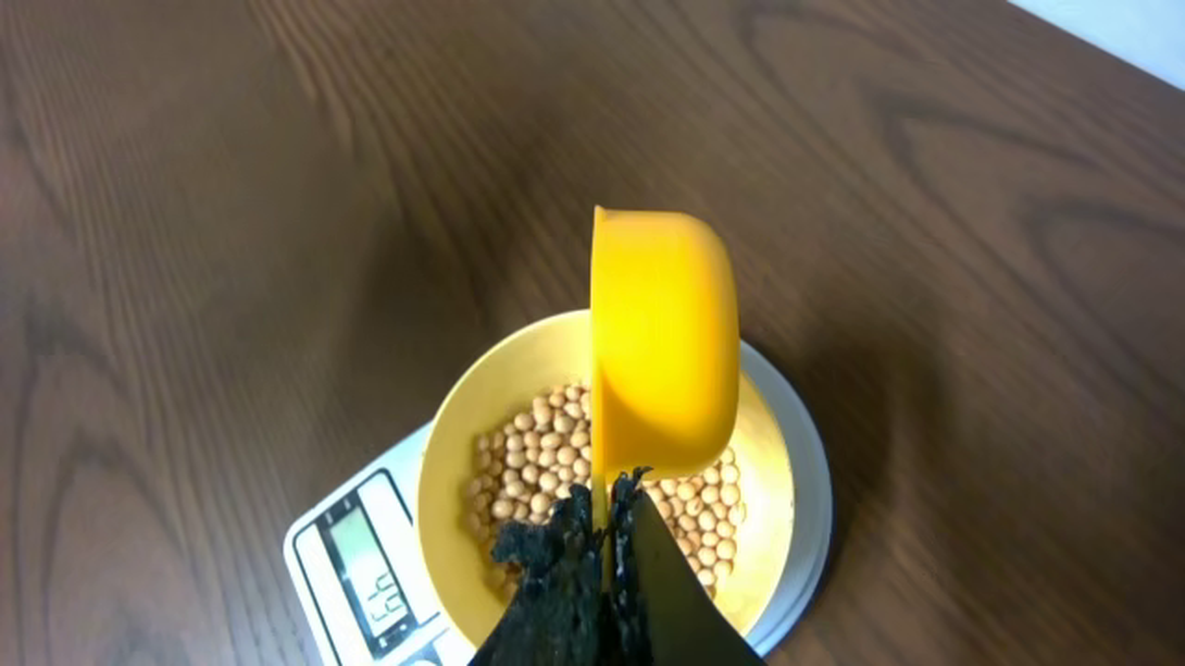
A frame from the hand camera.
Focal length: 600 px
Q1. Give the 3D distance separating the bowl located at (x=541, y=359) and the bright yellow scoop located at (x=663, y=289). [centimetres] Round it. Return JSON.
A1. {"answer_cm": 11}

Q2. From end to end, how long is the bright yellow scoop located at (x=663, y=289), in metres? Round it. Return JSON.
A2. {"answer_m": 0.06}

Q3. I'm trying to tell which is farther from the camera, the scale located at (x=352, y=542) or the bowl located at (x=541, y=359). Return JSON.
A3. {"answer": "scale"}

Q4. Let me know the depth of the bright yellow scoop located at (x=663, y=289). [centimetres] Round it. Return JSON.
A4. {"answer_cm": 12}

